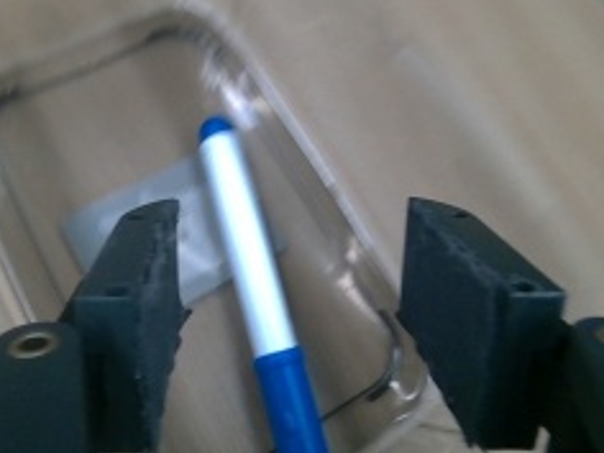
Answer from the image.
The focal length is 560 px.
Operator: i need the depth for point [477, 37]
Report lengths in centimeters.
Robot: 26.9 centimeters.
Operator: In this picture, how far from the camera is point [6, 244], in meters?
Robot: Its depth is about 0.195 meters.
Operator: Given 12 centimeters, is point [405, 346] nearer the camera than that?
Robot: No.
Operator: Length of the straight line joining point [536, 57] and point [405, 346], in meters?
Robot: Roughly 0.155 meters in a straight line.
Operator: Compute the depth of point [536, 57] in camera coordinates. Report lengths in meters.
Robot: 0.273 meters from the camera.
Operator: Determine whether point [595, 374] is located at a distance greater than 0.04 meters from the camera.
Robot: Yes.
